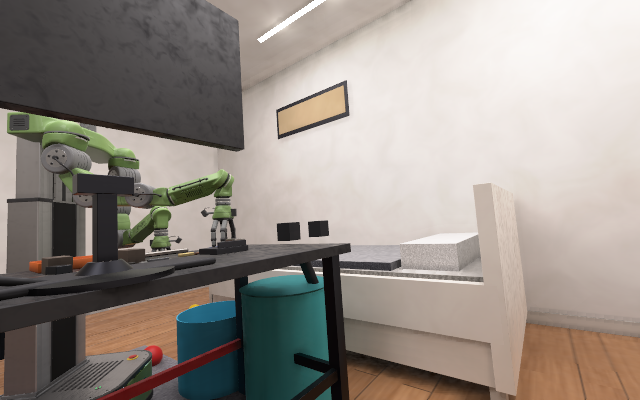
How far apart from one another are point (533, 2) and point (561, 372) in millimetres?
2450

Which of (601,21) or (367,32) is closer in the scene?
(601,21)

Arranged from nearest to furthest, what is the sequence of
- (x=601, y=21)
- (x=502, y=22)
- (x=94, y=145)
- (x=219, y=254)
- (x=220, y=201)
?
(x=219, y=254)
(x=220, y=201)
(x=94, y=145)
(x=601, y=21)
(x=502, y=22)

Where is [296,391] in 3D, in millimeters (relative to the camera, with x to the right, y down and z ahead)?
(-99, 811, 1207)

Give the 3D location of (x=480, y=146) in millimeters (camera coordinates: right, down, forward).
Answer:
(1294, -431, 2300)

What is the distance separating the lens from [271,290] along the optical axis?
1.29 meters

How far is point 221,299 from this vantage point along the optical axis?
240.8 centimetres

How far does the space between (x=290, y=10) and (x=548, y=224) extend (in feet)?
9.26

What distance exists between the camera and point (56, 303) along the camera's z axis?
17.65 inches

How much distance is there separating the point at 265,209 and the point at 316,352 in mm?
2750

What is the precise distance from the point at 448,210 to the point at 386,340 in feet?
4.49

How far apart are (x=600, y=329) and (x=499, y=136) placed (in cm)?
144.5

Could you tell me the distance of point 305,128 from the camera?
3432 millimetres

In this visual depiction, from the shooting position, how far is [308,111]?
339.7 centimetres

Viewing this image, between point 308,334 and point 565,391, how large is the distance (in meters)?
1.19

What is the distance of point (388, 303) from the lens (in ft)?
4.83

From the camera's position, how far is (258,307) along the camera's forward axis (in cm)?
125.4

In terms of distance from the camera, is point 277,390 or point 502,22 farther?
point 502,22

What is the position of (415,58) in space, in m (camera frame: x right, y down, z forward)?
(0.885, -1.311, 2.642)

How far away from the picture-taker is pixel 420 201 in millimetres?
2585

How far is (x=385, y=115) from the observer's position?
9.232ft

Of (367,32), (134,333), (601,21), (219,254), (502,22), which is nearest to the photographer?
(219,254)

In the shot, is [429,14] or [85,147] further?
[429,14]
